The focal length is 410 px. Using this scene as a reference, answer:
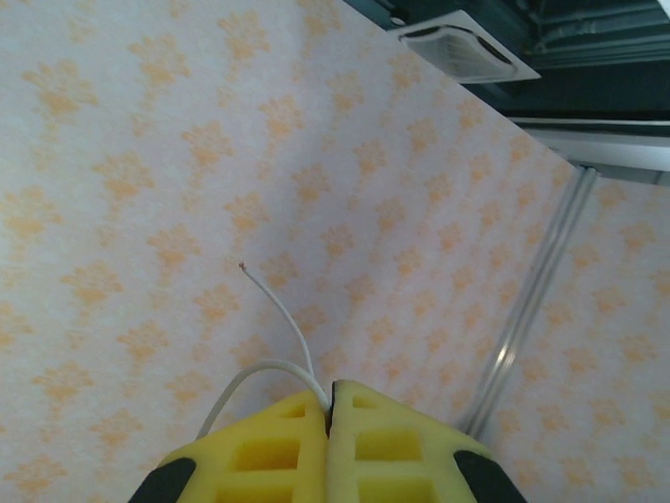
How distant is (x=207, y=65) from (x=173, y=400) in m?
0.42

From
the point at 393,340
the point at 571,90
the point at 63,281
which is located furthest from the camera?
the point at 571,90

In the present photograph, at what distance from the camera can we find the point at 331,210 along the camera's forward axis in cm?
57.4

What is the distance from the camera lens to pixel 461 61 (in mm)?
3075

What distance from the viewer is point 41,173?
398mm

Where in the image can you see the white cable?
[285, 310]

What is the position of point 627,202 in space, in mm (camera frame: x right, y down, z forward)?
(548, -91, 751)

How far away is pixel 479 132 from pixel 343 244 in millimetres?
291

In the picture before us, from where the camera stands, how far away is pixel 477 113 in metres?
0.65

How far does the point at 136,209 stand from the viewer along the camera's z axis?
0.45m

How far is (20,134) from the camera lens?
1.249ft

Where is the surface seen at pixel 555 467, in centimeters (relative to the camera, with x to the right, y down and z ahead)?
(41.9, 40.0, 75.9)

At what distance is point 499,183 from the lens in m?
0.72

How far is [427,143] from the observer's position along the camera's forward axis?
61.7cm

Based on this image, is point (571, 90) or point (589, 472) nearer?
point (589, 472)

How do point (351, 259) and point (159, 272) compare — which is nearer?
point (159, 272)

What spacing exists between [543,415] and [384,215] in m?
0.53

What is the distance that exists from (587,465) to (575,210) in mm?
469
